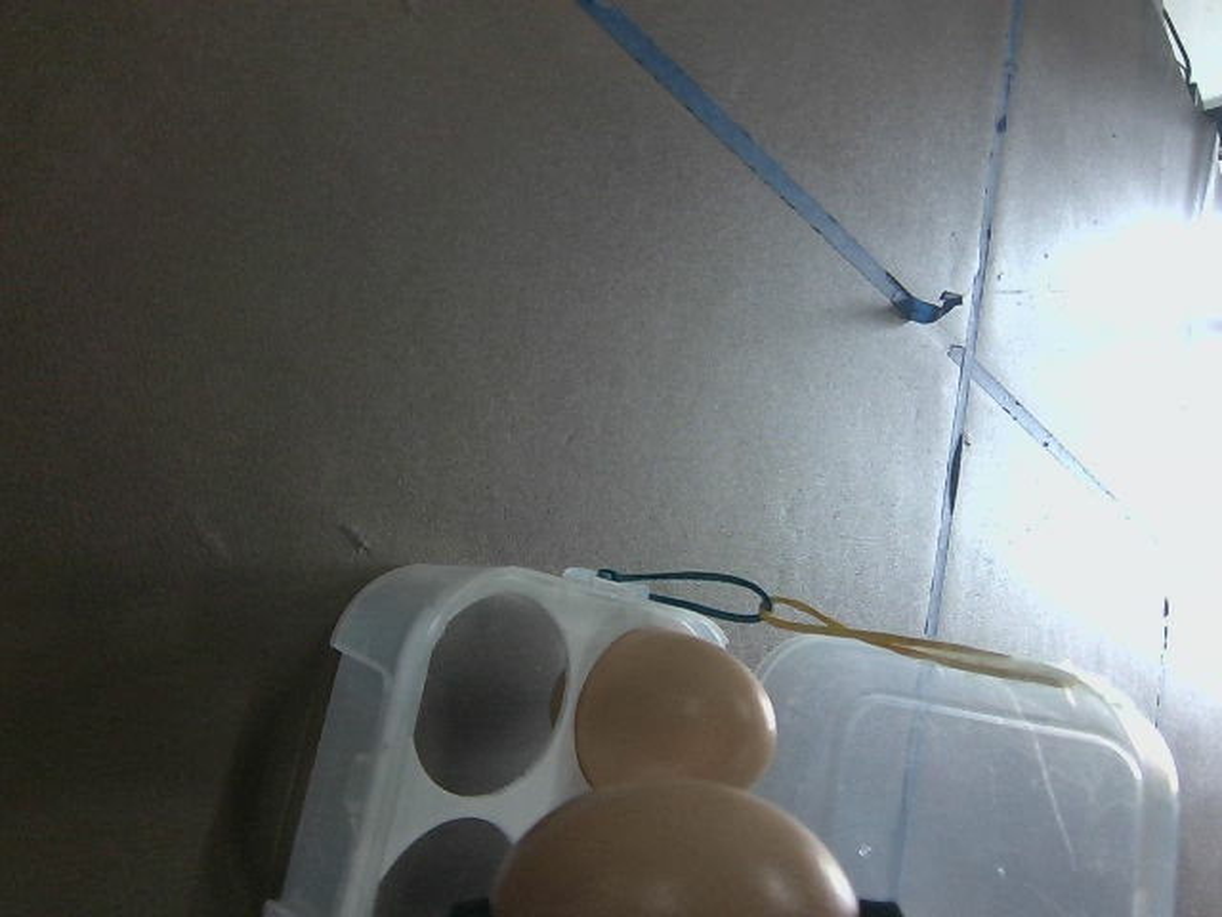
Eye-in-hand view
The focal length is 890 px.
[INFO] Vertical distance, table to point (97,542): 0.0 centimeters
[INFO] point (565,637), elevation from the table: 3.1 centimeters
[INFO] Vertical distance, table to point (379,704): 2.6 centimeters
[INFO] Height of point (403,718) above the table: 3.1 centimeters
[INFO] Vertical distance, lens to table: 18.0 centimeters
